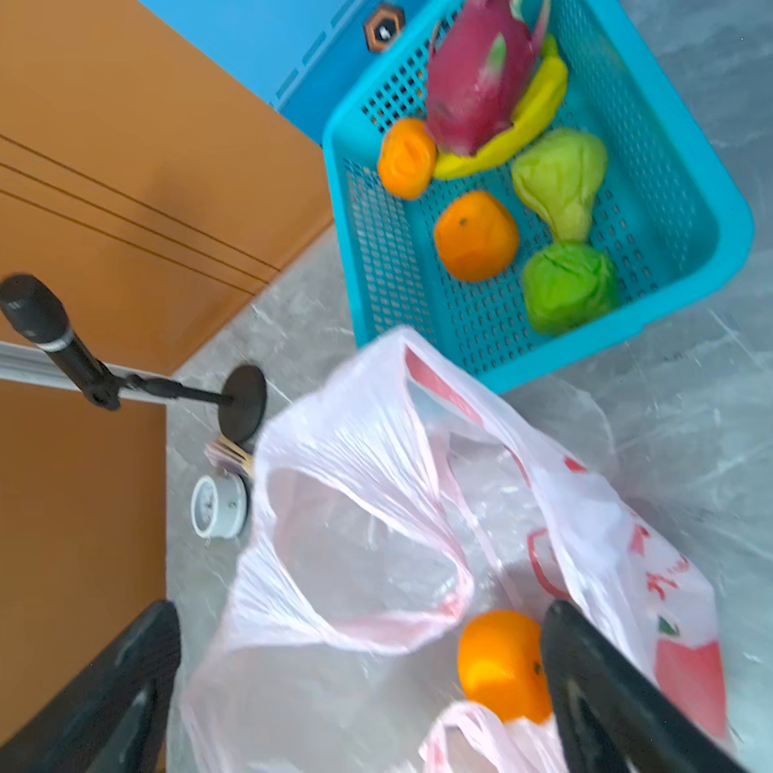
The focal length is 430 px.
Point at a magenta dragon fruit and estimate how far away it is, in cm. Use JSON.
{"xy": [482, 66], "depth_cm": 34.7}
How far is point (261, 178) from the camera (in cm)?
56.3
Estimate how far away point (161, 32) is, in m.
0.408
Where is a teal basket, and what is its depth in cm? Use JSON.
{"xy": [671, 216], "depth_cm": 29.1}
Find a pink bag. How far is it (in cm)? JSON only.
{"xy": [426, 513], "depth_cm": 24.4}
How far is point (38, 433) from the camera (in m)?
0.747
